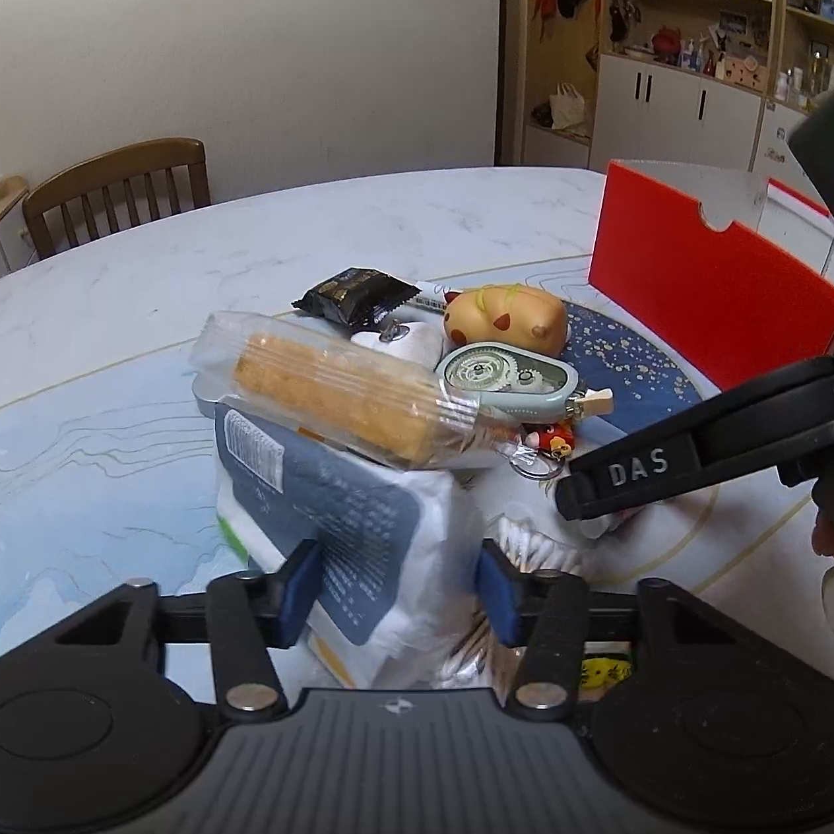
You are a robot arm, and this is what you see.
depth order the tan spotted squishy toy at [521, 316] vs the black snack packet at [356, 298] - farther: The black snack packet.
physical length of the tan spotted squishy toy at [521, 316]: 7.1 centimeters.
line length the tan spotted squishy toy at [521, 316] to the black snack packet at [356, 298]: 10.2 centimeters.
